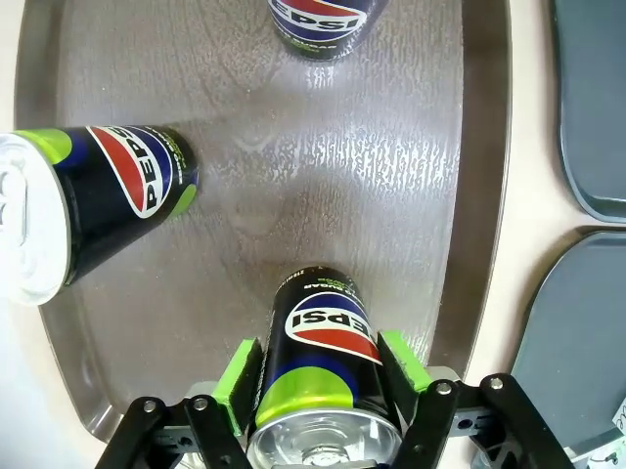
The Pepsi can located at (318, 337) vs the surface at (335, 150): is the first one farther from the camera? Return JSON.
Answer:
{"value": false}
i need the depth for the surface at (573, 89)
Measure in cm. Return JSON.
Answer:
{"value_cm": 17.1}
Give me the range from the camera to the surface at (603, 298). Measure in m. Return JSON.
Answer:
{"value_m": 0.216}
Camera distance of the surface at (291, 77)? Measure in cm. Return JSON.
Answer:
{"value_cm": 17.4}
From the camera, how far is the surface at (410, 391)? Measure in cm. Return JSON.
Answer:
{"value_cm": 10.7}
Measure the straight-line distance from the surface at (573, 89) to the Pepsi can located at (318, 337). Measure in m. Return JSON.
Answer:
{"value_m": 0.219}
